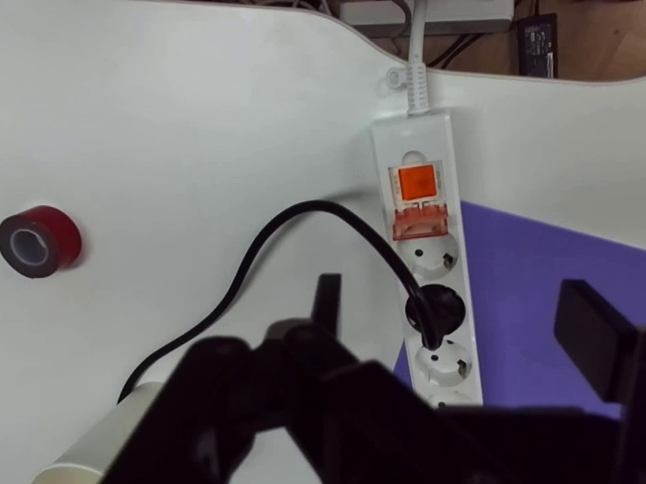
the surface at (425, 460) camera depth: 0.072 m.
depth of the surface at (418, 117): 0.287 m.
lens-to-surface at (60, 363) distance: 0.465 m.
spatial distance the surface at (334, 377) to the surface at (508, 50): 1.049 m.
deeper of the surface at (334, 377) and the surface at (346, 98): The surface at (346, 98).
the surface at (425, 460) → the surface at (418, 117) length: 0.243 m.
